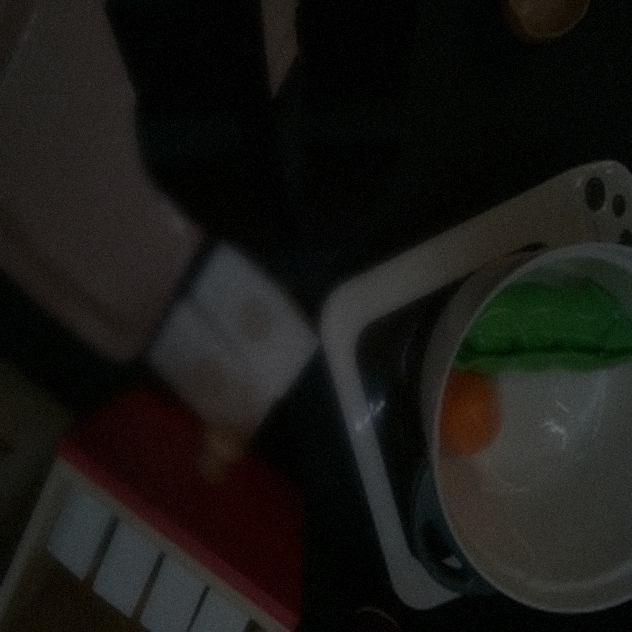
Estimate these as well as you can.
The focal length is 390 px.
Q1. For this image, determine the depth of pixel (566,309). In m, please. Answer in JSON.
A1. {"value_m": 0.196}

